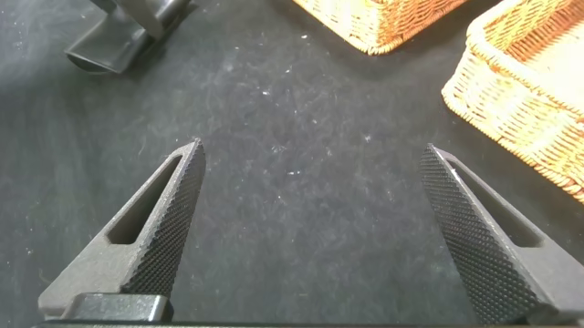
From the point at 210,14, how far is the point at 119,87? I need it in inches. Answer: 5.9 in
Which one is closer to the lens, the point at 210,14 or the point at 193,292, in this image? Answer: the point at 193,292
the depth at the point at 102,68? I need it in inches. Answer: 13.0 in
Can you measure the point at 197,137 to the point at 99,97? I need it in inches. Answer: 5.8 in
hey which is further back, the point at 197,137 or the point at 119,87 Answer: the point at 119,87
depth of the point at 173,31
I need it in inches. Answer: 15.0 in
